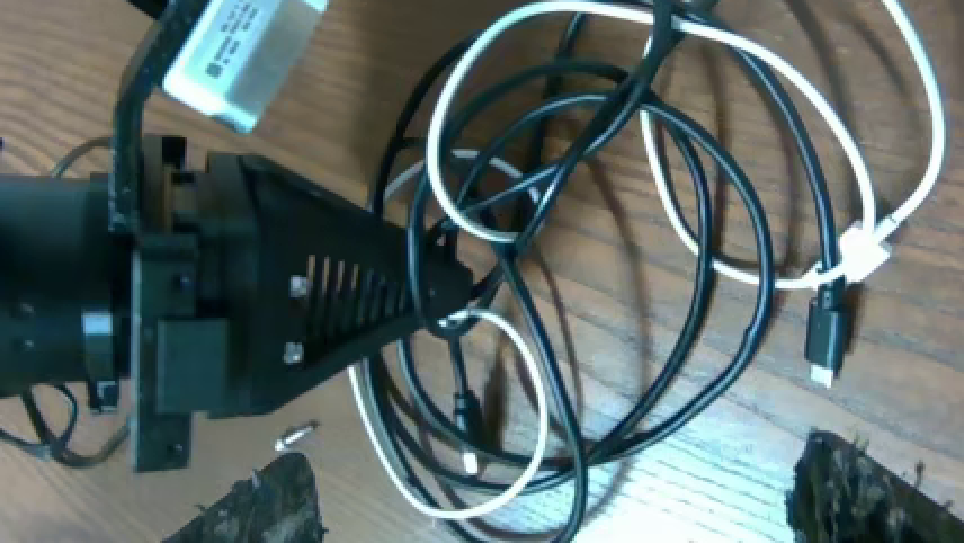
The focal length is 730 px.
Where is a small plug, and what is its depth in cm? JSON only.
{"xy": [827, 321], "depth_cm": 22.5}
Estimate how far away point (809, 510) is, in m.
0.089
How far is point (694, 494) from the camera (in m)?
0.251
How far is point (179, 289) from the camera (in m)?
0.183
